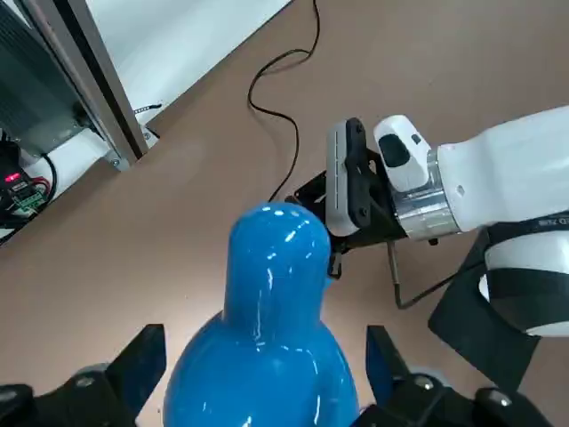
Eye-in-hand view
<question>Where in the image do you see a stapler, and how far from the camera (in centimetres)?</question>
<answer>I can't answer that: there isn't a stapler in the photo.</answer>
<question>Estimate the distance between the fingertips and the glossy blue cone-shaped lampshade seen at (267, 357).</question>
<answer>Distance is 2 centimetres.</answer>
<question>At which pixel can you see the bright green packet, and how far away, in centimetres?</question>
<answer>There isn't a bright green packet in this view.</answer>
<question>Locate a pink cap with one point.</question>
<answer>I don't see any pink cap in this image.</answer>
